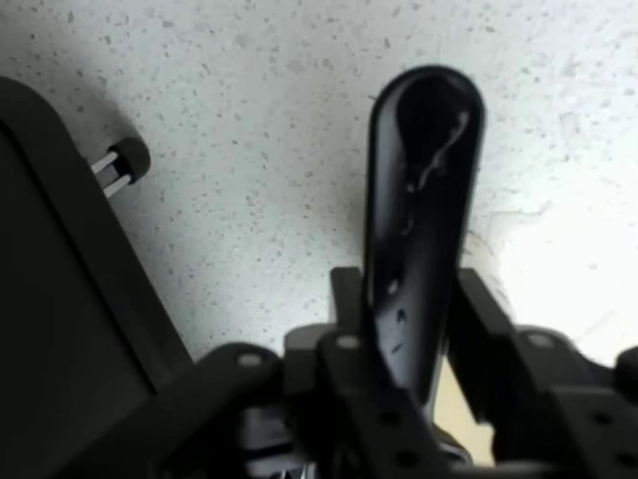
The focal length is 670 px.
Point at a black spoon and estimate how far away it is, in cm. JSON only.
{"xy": [422, 177], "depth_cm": 12.3}
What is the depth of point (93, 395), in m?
0.239
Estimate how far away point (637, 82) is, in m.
0.263
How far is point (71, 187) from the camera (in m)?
0.254
